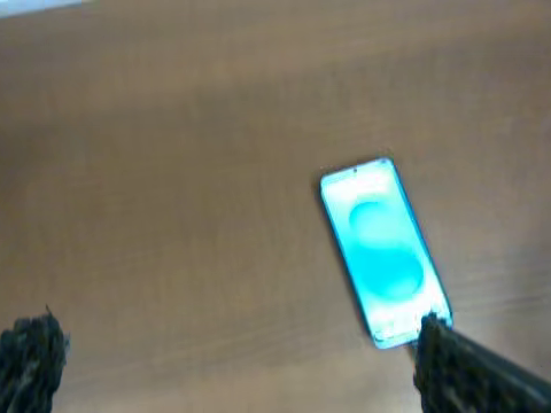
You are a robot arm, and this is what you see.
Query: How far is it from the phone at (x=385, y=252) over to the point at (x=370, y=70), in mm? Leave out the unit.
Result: 194
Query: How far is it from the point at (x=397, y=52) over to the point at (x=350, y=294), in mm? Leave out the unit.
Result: 261
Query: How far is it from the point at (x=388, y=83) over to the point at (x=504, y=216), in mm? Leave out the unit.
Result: 174
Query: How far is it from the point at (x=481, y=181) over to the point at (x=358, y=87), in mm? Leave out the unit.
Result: 154
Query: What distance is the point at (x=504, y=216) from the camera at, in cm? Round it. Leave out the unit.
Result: 37
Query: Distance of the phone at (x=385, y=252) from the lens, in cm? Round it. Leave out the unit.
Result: 35
